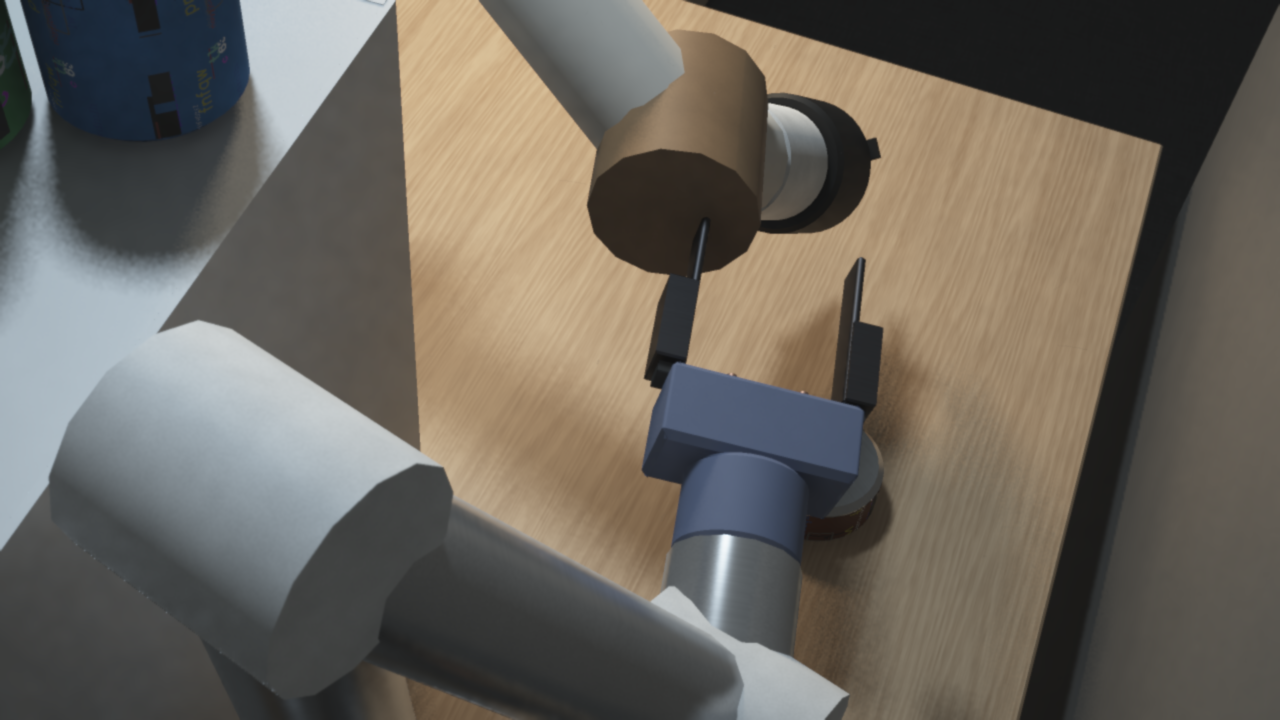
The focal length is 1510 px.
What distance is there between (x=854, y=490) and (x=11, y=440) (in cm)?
55.6

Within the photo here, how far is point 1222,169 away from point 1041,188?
0.13m

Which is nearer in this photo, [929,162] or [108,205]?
[108,205]

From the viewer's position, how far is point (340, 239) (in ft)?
2.24

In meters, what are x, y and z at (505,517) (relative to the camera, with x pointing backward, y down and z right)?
(-0.943, 0.099, -0.084)

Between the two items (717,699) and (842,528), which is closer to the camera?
(717,699)

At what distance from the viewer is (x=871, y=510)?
954 millimetres

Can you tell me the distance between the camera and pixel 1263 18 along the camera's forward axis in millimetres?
2953

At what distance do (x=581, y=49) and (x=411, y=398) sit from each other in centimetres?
23.6

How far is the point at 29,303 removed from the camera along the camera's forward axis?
21.07 inches

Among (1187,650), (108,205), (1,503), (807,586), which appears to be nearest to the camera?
(1,503)

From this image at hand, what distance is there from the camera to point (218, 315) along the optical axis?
1.893ft

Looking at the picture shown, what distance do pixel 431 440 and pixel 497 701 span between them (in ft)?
1.58

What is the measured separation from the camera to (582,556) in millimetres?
928

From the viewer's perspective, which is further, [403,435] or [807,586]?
[807,586]

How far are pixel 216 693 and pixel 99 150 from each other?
25.6cm

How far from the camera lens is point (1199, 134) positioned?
2.70m

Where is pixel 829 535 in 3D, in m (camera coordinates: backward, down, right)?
(-0.940, 0.110, 0.118)

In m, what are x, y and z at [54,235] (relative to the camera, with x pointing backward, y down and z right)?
(-0.558, -0.046, -0.217)

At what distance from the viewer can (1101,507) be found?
3.700 feet

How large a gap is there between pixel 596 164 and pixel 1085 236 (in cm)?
53.8

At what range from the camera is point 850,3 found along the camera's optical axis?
288.0 cm

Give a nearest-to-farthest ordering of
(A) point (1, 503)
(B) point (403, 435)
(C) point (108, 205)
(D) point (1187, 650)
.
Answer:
(A) point (1, 503) < (C) point (108, 205) < (D) point (1187, 650) < (B) point (403, 435)
